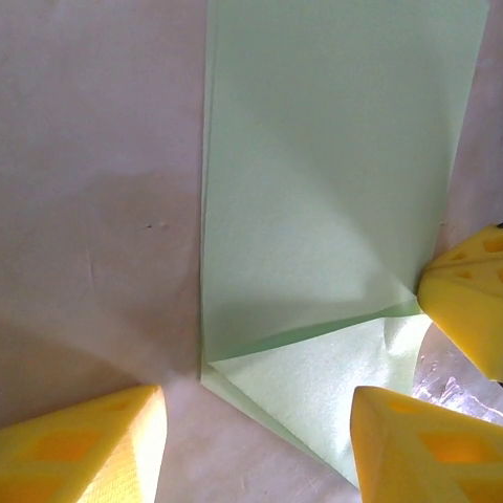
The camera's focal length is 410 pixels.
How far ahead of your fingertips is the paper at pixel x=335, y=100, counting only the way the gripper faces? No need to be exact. 4 cm
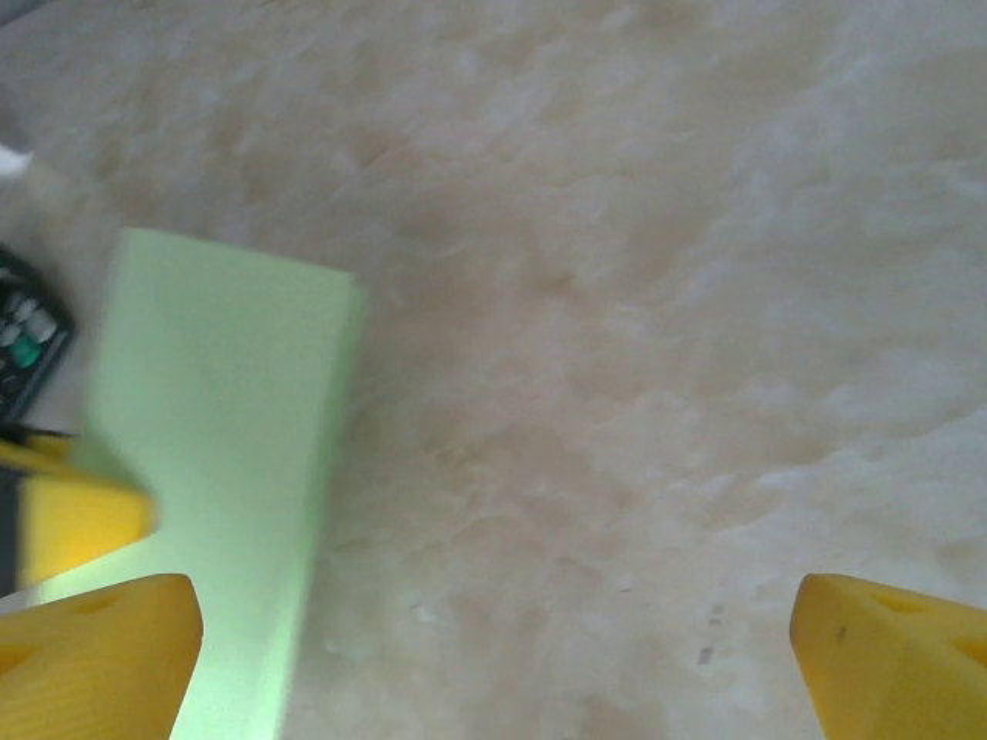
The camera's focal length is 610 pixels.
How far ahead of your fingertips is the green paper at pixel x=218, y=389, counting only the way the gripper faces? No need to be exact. 12 cm
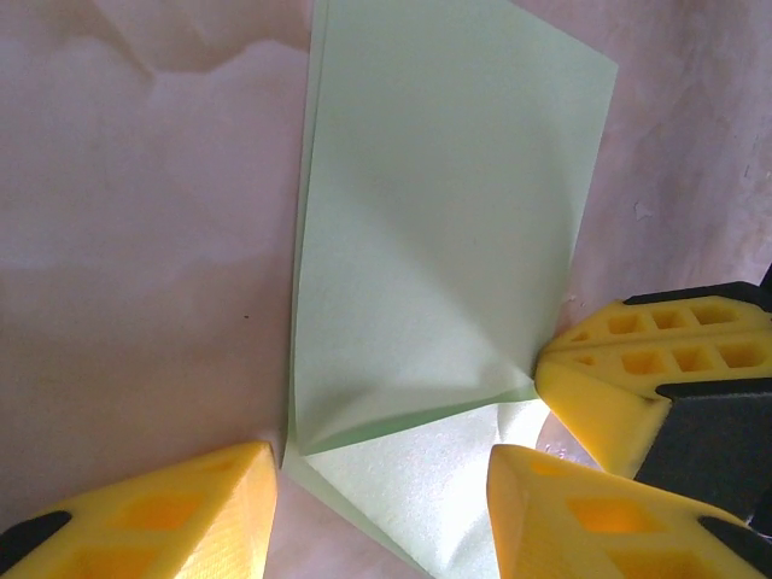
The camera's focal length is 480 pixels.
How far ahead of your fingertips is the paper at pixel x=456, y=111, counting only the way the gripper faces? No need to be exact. 4 cm
